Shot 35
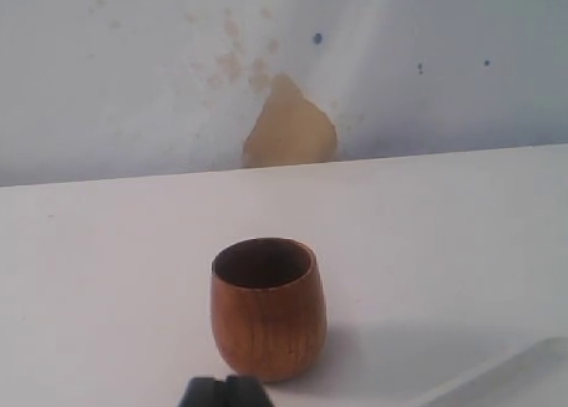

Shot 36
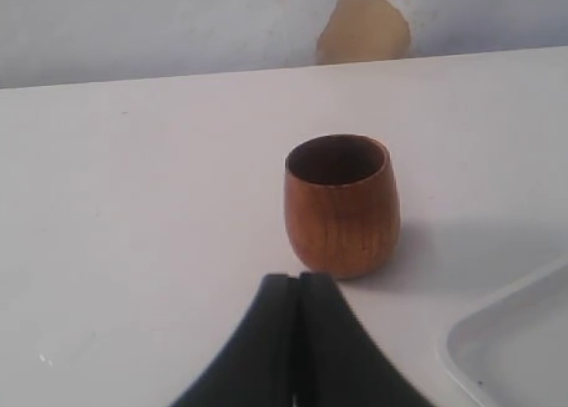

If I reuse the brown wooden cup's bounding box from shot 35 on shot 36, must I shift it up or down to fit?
Up
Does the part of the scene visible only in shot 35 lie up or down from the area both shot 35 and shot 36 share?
Up
